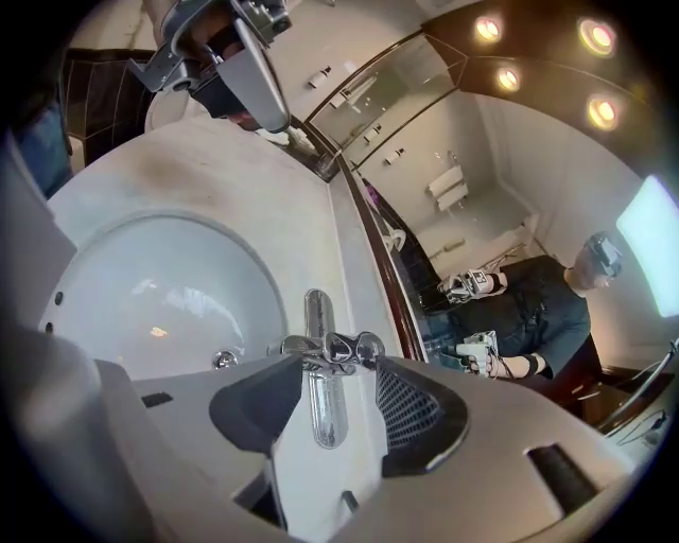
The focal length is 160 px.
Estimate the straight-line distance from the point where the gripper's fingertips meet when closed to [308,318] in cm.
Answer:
16.9

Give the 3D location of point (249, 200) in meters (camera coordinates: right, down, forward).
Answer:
(-0.199, -0.160, 0.303)

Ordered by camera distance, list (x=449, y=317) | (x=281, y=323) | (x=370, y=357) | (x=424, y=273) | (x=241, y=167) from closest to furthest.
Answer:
1. (x=370, y=357)
2. (x=281, y=323)
3. (x=241, y=167)
4. (x=449, y=317)
5. (x=424, y=273)

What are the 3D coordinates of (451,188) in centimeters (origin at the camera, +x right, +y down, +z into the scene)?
(105.8, -82.9, 124.8)

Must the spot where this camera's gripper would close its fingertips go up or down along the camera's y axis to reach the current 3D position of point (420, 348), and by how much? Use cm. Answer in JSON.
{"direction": "down", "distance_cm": 6.8}

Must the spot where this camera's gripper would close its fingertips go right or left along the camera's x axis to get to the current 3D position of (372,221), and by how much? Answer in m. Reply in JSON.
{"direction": "right", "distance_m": 0.092}

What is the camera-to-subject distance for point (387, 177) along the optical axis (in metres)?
1.22

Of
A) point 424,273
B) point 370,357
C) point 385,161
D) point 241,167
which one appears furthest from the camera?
point 424,273

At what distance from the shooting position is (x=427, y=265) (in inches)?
64.88

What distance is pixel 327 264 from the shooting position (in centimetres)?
39.2

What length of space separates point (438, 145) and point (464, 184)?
0.48 meters

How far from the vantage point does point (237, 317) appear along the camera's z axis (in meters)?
0.20

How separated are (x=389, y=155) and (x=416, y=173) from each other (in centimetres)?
30.4

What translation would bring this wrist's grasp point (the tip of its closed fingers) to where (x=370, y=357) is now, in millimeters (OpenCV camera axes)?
(42, 47, 70)

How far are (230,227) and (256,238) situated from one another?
0.05m

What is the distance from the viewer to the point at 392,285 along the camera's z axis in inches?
12.02

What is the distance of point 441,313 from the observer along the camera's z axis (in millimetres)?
725

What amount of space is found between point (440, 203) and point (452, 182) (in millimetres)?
231

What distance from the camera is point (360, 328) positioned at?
1.061 ft

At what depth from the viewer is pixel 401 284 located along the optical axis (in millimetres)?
305

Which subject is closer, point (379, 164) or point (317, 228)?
point (317, 228)

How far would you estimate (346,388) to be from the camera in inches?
9.66

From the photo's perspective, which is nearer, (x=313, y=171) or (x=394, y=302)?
(x=394, y=302)

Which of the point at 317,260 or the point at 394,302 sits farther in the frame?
the point at 317,260

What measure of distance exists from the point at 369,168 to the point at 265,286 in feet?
4.33

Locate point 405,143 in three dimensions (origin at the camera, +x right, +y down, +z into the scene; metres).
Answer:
(0.502, -1.020, 0.991)

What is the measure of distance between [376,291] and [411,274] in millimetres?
1610
